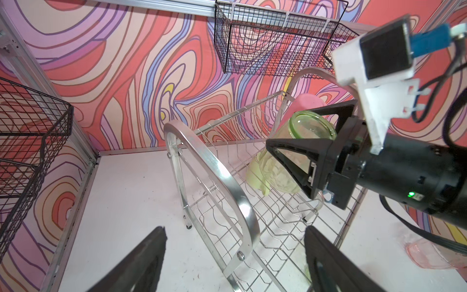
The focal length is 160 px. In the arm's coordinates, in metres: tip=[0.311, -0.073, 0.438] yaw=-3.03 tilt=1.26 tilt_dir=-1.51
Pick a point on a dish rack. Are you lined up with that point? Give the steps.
Dish rack: pixel (250, 226)
Where the gripper would land if it went straight down: below the image
Offset right in the image ~ 0.020 m
Offset up in the image ~ 0.021 m
Image right, in the arm's axes = (cos(yaw), sin(yaw)) = (cos(-3.03), sin(-3.03)) = (-0.994, -0.111)
Image up, in the arm's axes = (-sin(yaw), cos(yaw)) = (0.111, -0.994)
Move = offset right * image right + offset up * image up = 0.020 * (-0.994, -0.111) + 0.021 * (0.111, -0.994) = (-0.018, -0.023) m
Target = tip + move = (0.311, -0.073) + (-0.018, -0.023) = (0.293, -0.096) m
Length of the move = sqrt((-0.018)**2 + (-0.023)**2) = 0.029 m
Lined up (within 0.02 m)? 0.029 >= 0.02, so no
